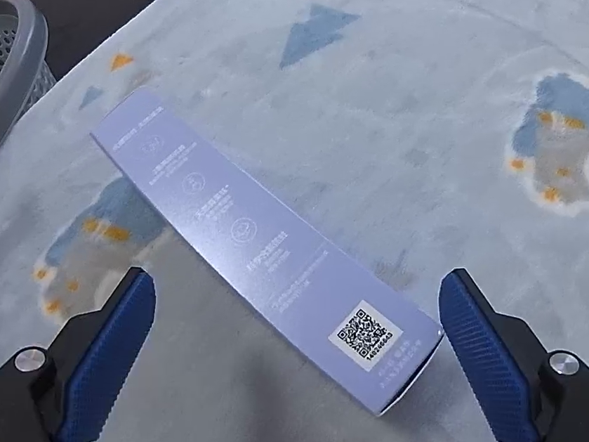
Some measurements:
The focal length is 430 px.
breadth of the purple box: 3.0 cm.
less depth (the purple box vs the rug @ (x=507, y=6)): The purple box.
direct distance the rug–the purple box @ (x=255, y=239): 21.5 cm.
